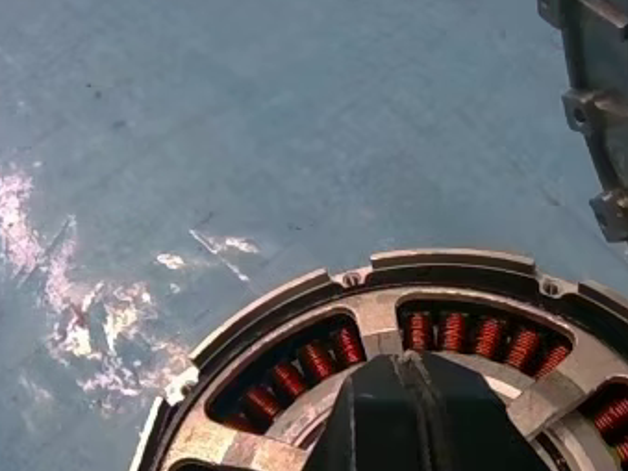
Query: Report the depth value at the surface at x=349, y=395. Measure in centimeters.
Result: About 8.5 cm
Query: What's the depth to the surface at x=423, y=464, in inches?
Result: About 2.8 in
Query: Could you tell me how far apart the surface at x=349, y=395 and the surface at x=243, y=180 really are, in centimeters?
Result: About 12.5 cm
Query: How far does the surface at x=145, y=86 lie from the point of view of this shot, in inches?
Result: About 9.4 in
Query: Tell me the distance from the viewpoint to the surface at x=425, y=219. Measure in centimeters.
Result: About 18.1 cm
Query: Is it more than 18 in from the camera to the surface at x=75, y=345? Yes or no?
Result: No
